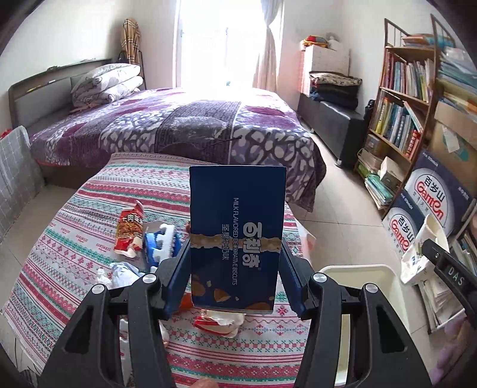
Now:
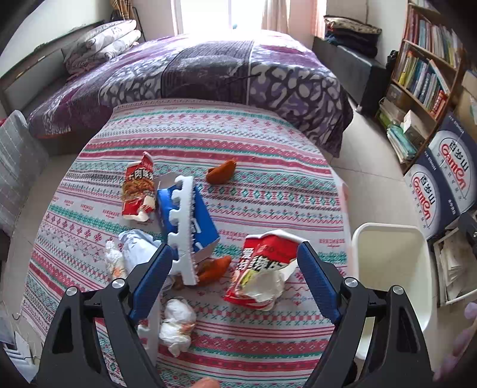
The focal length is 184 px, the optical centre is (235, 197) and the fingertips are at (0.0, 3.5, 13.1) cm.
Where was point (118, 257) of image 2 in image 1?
[107, 282]
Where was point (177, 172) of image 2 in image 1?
[163, 221]
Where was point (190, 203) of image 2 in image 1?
[170, 246]
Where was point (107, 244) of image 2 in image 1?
[98, 270]
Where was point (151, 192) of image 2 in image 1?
[140, 235]
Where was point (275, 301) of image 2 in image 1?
[238, 329]
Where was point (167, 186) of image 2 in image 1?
[153, 231]
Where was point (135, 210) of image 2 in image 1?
[125, 247]
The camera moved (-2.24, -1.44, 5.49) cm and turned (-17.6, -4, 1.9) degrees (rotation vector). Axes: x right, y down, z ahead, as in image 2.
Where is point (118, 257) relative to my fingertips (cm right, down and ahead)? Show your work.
Match in image 1: (107, 282)
Lens distortion: too large to triangulate
Depth by eye ~ 20.0 cm
Right of the camera ~ -15.6 cm
Down from the camera ~ 7.9 cm
Offset = (right, down, depth) - fingertips = (-15.6, 7.9, 20.0) - (0.0, 3.5, 13.1) = (-15.6, 4.4, 6.9) cm
Between the fingers? no
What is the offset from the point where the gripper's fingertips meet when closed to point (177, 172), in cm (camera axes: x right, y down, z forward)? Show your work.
Match in image 1: (163, 221)
Lens distortion: small
With the camera's turn undone = (163, 221) rotated by (17.6, 4, -1.9) degrees = (177, 166)
Parallax in y = 166 - 172 = -6 px, too small to triangulate
Depth by eye ~ 28.7 cm
Right of the camera ~ -9.3 cm
Down from the camera ~ -4.0 cm
Offset = (right, down, depth) - fingertips = (-9.3, -4.0, 28.7) - (0.0, 3.5, 13.1) = (-9.3, -7.5, 15.6) cm
Between the fingers? no
